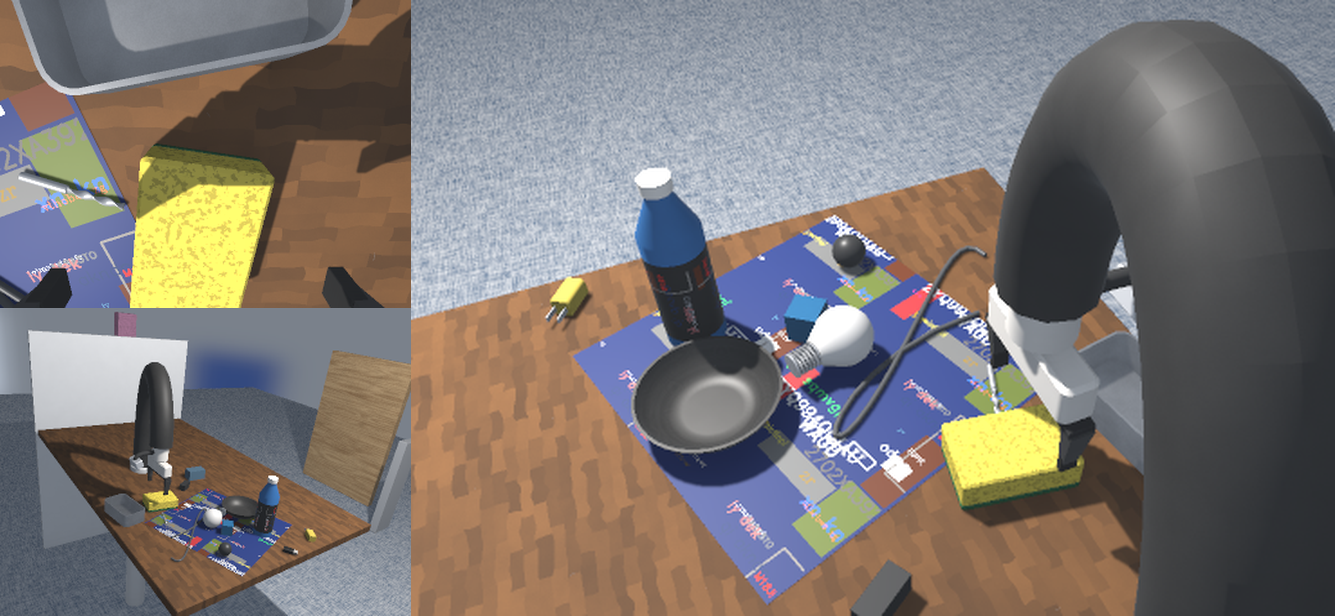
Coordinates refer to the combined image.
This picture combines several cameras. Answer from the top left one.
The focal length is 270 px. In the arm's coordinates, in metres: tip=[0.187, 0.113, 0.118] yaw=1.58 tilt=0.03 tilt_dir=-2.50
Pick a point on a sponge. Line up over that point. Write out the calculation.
Sponge: at (196, 234)
Where the gripper would land: (198, 235)
Offset right in the image ~ -0.001 m
Offset up in the image ~ 0.001 m
Image right, in the arm's axes = (cos(yaw), sin(yaw)) = (cos(1.58), sin(1.58)) = (-0.009, 1.000)
Image up, in the arm's axes = (-sin(yaw), cos(yaw)) = (-1.000, -0.009)
Move = offset right * image right + offset up * image up = -0.001 * (-0.009, 1.000) + 0.001 * (-1.000, -0.009) = (-0.001, -0.001) m
New position = tip + move = (0.187, 0.113) + (-0.001, -0.001) = (0.186, 0.112) m
Distance to move = sqrt((-0.001)**2 + (-0.001)**2) = 0.001 m
Already lined up (within 0.02 m)? 0.001 < 0.02, so yes
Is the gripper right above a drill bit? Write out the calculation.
Drill bit: at (67, 190)
Where the gripper would land: (198, 235)
Offset right in the image ~ -0.082 m
Offset up in the image ~ 0.014 m
Image right, in the arm's axes = (cos(yaw), sin(yaw)) = (cos(1.58), sin(1.58)) = (-0.009, 1.000)
Image up, in the arm's axes = (-sin(yaw), cos(yaw)) = (-1.000, -0.009)
Move = offset right * image right + offset up * image up = -0.082 * (-0.009, 1.000) + 0.014 * (-1.000, -0.009) = (-0.013, -0.082) m
New position = tip + move = (0.187, 0.113) + (-0.013, -0.082) = (0.174, 0.031) m
Distance to move = sqrt((-0.013)**2 + (-0.082)**2) = 0.083 m
Lined up (within 0.02 m)? 0.083 >= 0.02, so no
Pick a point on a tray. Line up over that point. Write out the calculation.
Tray: at (171, 12)
Where the gripper would land: (198, 235)
Offset right in the image ~ -0.014 m
Offset up in the image ~ 0.108 m
Image right, in the arm's axes = (cos(yaw), sin(yaw)) = (cos(1.58), sin(1.58)) = (-0.009, 1.000)
Image up, in the arm's axes = (-sin(yaw), cos(yaw)) = (-1.000, -0.009)
Move = offset right * image right + offset up * image up = -0.014 * (-0.009, 1.000) + 0.108 * (-1.000, -0.009) = (-0.108, -0.015) m
New position = tip + move = (0.187, 0.113) + (-0.108, -0.015) = (0.079, 0.098) m
Distance to move = sqrt((-0.108)**2 + (-0.015)**2) = 0.109 m
Already lined up (within 0.02 m)? 0.109 >= 0.02, so no
